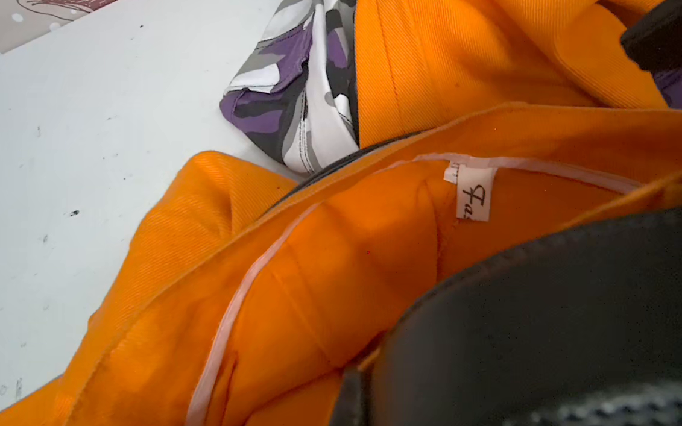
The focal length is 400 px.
Next, the distance between the spot at pixel (279, 31) and the spot at pixel (171, 31). Use inches. Answer in a sentence.
Answer: distance from the spot at pixel (279, 31) to the spot at pixel (171, 31) is roughly 5.2 in
nearer the camera? the spot at pixel (171, 31) or the spot at pixel (424, 91)
Answer in a sentence.
Answer: Out of the spot at pixel (171, 31) and the spot at pixel (424, 91), closest to the camera is the spot at pixel (424, 91).
Check the photo: how much farther is the spot at pixel (279, 31) than the spot at pixel (676, 17) in inches? Answer in a sentence.
Answer: The camera's distance to the spot at pixel (279, 31) is greater than its distance to the spot at pixel (676, 17) by 10.1 in.
